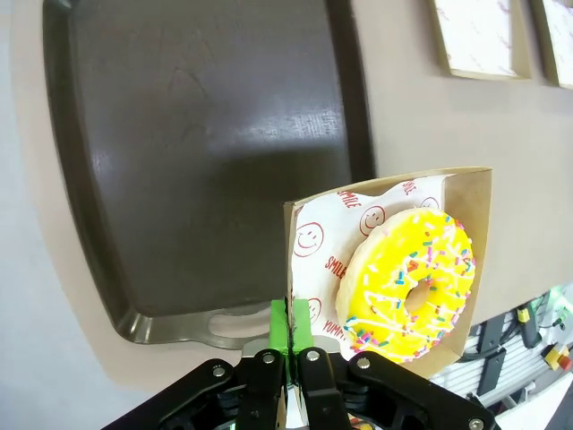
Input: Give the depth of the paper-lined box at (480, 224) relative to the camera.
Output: around 181 mm
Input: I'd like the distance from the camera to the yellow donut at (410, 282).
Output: around 167 mm
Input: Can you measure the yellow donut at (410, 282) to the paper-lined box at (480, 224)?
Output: around 65 mm
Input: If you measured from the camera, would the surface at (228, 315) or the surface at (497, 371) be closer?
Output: the surface at (228, 315)
